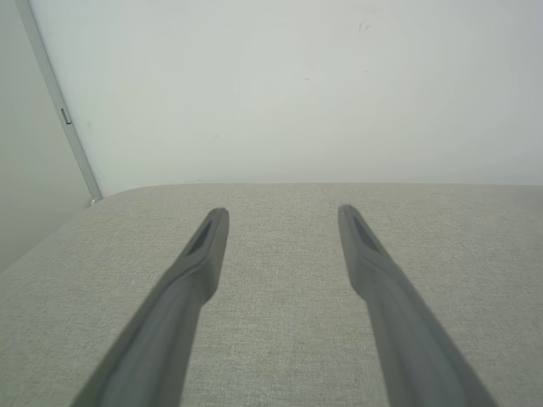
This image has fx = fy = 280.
(1) What is the depth value of the spot at pixel (x=156, y=122), in cm? Format: JSON
Solution: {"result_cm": 67.2}
(2) Seen from the camera, which is farther off, the spot at pixel (x=455, y=29) or the spot at pixel (x=301, y=234)? Format: JSON
Solution: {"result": "spot at pixel (x=455, y=29)"}
(3) What's the camera depth reading for the spot at pixel (x=102, y=61), in cm? Format: JSON
Solution: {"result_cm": 61.7}
